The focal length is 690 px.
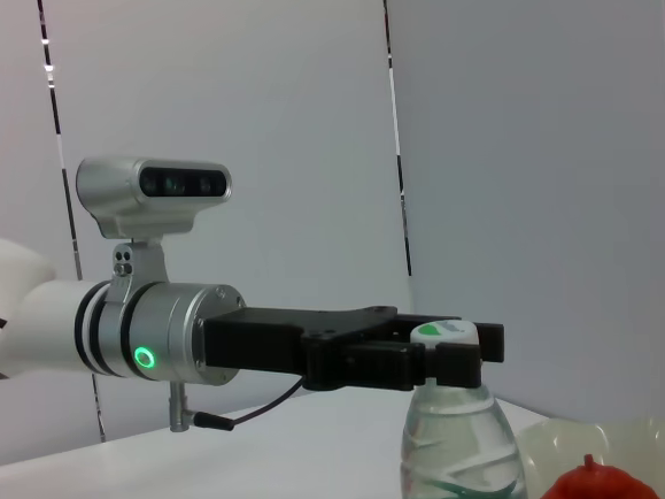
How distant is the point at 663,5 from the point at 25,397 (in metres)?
0.719

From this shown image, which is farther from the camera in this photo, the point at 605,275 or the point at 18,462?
the point at 18,462

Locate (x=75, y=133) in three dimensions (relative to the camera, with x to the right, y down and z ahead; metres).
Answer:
(-0.283, -0.127, 0.772)

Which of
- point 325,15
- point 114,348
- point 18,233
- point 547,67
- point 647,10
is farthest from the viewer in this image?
point 325,15

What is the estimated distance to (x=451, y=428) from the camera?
33.7 cm

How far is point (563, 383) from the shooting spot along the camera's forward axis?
0.690 metres

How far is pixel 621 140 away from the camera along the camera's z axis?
59.1 cm

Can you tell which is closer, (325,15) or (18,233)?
(18,233)

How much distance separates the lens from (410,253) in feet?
3.040

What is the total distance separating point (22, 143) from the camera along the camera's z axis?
2.468 ft

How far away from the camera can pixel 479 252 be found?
0.787 metres

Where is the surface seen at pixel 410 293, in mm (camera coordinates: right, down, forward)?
(105, 60, 937)

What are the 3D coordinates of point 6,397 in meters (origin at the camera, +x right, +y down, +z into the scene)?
(-0.354, 0.160, 0.757)

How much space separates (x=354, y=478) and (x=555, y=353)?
241mm

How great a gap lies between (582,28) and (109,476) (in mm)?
597

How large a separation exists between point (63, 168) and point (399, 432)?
1.509 ft

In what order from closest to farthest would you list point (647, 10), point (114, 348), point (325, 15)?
point (114, 348), point (647, 10), point (325, 15)

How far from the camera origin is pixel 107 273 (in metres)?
0.791

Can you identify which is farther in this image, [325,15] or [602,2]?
[325,15]

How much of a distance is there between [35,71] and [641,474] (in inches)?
27.21

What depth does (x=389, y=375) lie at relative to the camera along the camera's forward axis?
33.2 centimetres

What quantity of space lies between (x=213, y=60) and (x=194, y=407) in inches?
16.28

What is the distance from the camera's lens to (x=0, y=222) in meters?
0.747
